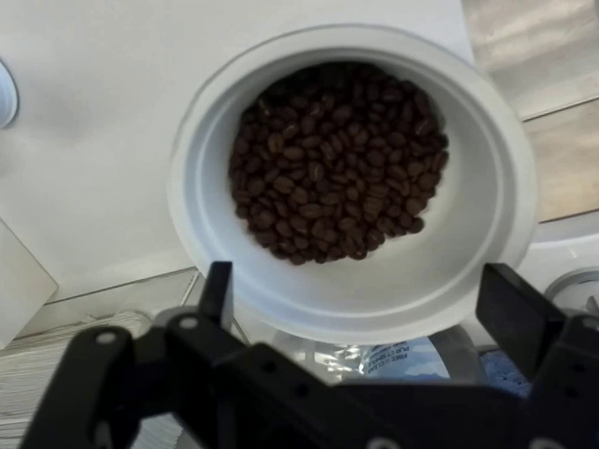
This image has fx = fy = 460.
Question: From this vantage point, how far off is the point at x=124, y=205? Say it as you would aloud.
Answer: twenty-nine centimetres

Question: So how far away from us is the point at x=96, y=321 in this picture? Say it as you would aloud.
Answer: thirty-four centimetres

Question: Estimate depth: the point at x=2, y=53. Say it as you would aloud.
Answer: twenty-four centimetres

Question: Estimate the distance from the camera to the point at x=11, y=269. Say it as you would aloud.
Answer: thirty-one centimetres

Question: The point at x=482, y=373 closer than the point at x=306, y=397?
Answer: nope

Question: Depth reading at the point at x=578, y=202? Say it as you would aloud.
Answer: twenty-eight centimetres

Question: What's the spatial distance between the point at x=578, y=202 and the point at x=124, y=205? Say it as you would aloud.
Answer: twenty-seven centimetres

